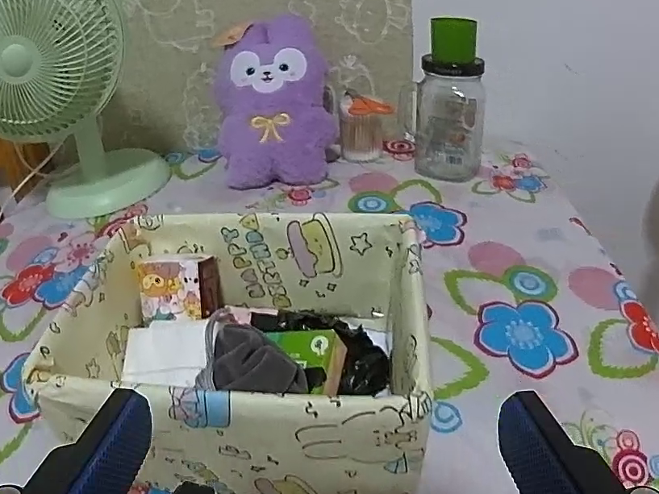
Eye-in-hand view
Where should a text box go to avoid covering the green lid, right or left? Answer: left
If a robot that mixes up left and right were told to grab the one on the left in this view, which of the green lid or the green desk fan would it grab? Answer: the green lid
Trading the positions of the green desk fan and the purple plush, which of them, the green desk fan or the purple plush, moves to the right? Answer: the green desk fan
